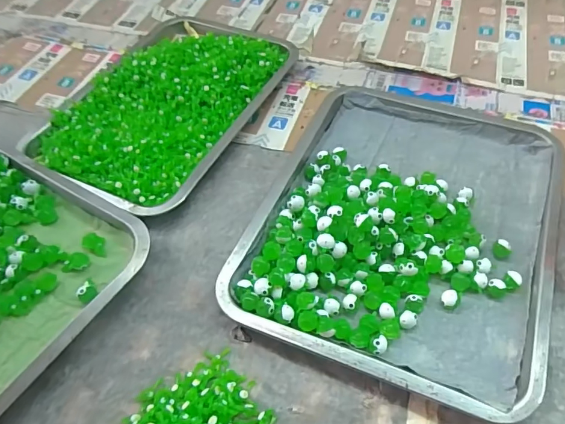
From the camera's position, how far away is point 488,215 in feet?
1.266

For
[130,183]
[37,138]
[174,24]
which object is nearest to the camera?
[130,183]

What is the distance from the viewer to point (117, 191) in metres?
0.430

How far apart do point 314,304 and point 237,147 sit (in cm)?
21.3

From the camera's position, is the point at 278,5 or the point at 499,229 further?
the point at 278,5

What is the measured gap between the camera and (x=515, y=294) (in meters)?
0.334

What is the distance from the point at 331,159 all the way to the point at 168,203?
0.558 feet

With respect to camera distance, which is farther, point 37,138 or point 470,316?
point 37,138

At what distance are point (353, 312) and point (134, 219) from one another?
0.712 ft

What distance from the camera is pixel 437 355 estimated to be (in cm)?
31.6

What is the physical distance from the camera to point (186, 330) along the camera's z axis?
1.159ft

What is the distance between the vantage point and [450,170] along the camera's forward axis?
42.6 centimetres

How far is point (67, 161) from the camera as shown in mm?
452

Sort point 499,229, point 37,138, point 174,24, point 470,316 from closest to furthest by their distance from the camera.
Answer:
point 470,316 < point 499,229 < point 37,138 < point 174,24

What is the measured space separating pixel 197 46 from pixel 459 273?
0.418 meters

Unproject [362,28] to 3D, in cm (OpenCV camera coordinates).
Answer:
(11.7, -26.3, 59.5)

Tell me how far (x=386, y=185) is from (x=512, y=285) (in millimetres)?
144

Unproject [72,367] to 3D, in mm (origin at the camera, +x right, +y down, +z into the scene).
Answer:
(-164, 122, 344)

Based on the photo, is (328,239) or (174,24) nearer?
(328,239)

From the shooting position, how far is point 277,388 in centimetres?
31.8

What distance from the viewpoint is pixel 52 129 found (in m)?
0.492

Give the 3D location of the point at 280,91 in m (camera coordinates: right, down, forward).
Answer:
(-0.001, -0.149, 0.527)

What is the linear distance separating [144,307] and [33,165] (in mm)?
206
